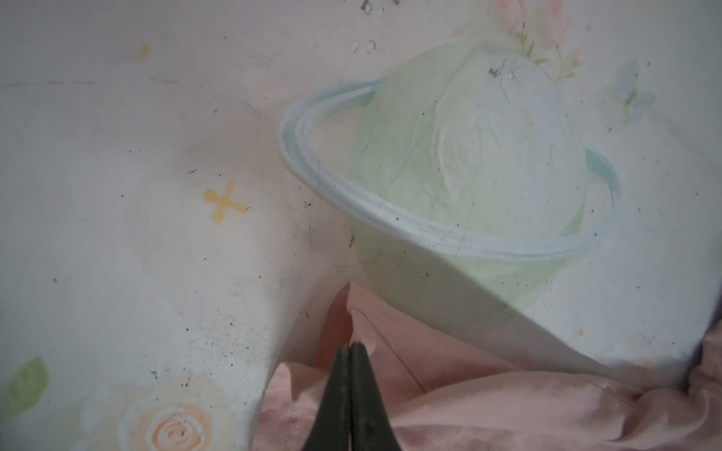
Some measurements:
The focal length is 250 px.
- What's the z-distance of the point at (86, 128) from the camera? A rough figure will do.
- The depth is 130 millimetres.
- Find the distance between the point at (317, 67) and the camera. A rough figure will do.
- 151 millimetres or so.
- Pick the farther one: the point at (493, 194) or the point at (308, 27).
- the point at (493, 194)
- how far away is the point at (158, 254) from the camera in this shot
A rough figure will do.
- 142 millimetres, roughly.
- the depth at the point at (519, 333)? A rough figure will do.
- Estimated at 202 millimetres.
